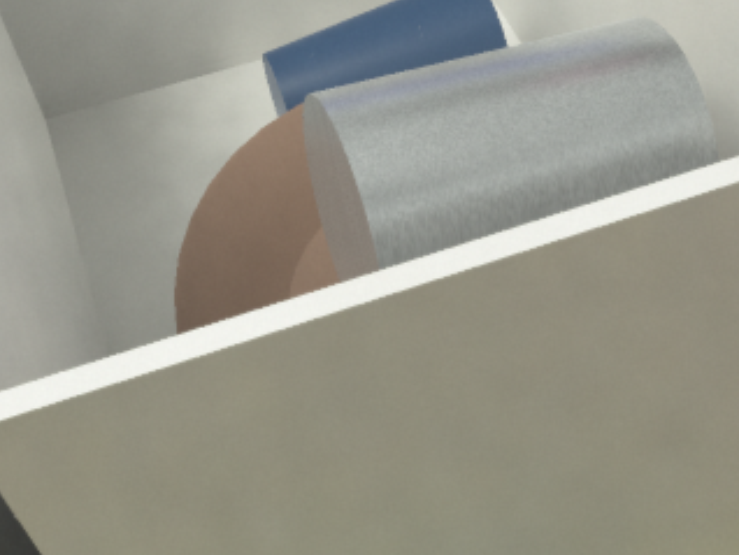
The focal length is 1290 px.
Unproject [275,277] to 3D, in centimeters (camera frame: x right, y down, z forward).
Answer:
(-3.5, 0.0, 48.7)

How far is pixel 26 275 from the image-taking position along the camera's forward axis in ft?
1.345

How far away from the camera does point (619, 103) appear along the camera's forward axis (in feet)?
1.283

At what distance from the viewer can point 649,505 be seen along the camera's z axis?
401mm

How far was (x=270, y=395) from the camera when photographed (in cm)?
30.4

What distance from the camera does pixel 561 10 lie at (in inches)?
23.90

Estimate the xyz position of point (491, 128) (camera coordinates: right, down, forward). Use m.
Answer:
(0.036, -0.044, 0.384)

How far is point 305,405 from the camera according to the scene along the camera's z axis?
310 millimetres

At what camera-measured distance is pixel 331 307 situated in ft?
0.956

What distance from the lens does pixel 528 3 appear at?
65.3 cm

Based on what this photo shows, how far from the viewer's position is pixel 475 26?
0.590 m
